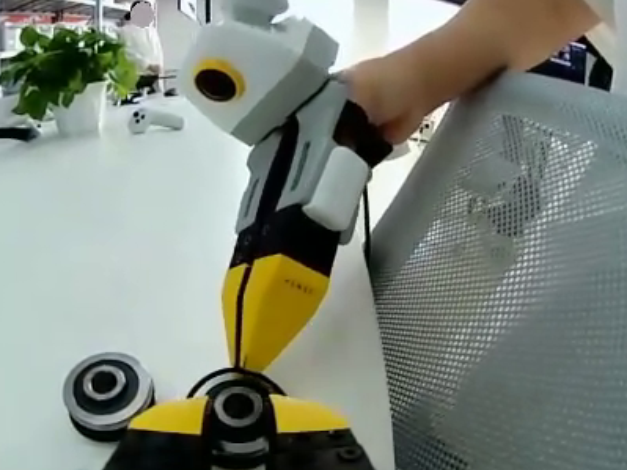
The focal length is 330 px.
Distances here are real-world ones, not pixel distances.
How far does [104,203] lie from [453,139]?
347mm

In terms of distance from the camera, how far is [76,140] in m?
0.585

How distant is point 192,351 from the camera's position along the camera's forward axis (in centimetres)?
16.2

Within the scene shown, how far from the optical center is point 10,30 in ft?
4.378

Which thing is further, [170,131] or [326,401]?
[170,131]

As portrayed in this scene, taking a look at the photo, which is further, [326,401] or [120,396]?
[326,401]

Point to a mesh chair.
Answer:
(572,305)

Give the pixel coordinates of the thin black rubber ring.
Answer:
(222, 378)

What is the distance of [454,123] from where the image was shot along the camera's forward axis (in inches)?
9.78

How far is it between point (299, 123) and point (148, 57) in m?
3.105

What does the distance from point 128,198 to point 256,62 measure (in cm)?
25.8

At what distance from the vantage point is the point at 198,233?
0.274 meters

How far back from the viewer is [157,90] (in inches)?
67.44

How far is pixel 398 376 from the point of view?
0.646ft

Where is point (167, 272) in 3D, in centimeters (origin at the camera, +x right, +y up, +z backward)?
(-10.3, -2.7, -21.9)

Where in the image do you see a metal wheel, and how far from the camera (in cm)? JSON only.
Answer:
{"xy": [238, 407], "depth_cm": 11.9}

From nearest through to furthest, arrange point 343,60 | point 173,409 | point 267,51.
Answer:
1. point 173,409
2. point 267,51
3. point 343,60

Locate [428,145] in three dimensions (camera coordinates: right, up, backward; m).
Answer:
(0.102, 0.077, -0.271)

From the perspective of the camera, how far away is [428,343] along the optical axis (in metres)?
0.194

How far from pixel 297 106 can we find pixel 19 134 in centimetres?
94.7
